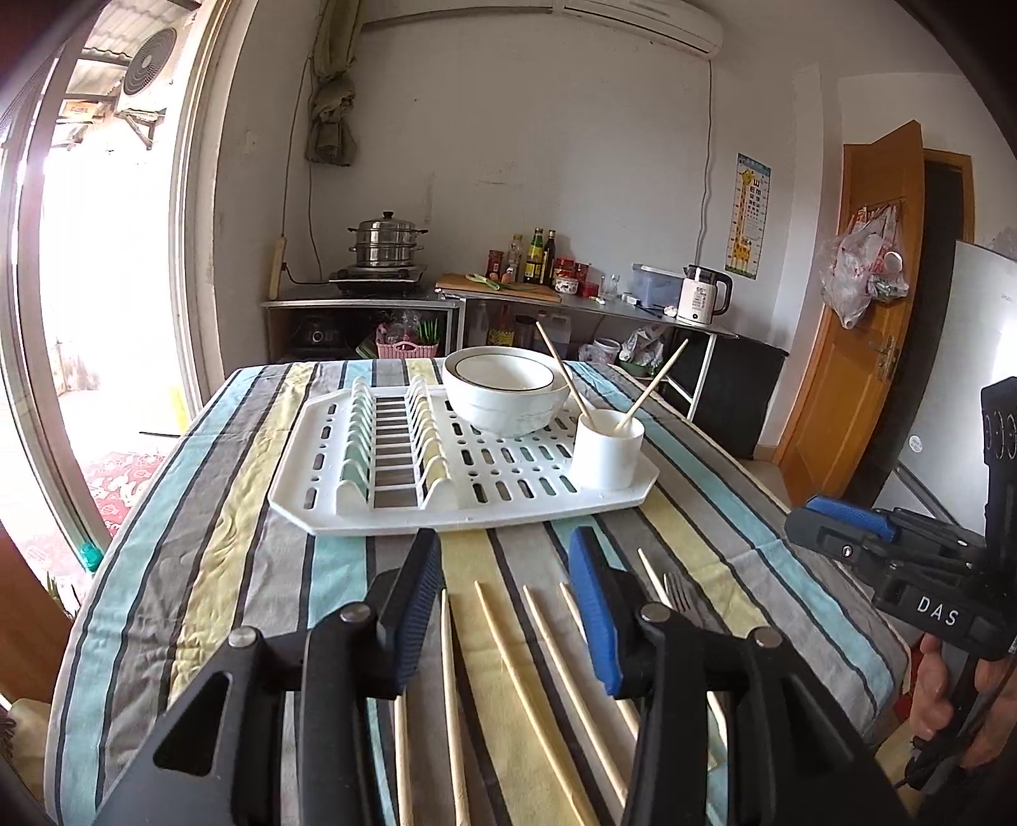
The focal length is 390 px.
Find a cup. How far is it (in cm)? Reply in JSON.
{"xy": [605, 460], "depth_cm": 36.5}
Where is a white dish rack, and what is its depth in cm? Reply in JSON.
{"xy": [372, 460], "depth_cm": 39.0}
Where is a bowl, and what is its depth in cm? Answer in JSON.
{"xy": [510, 391], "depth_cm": 40.6}
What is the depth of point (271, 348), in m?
1.28
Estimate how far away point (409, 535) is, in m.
0.31
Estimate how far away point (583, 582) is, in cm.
10.2
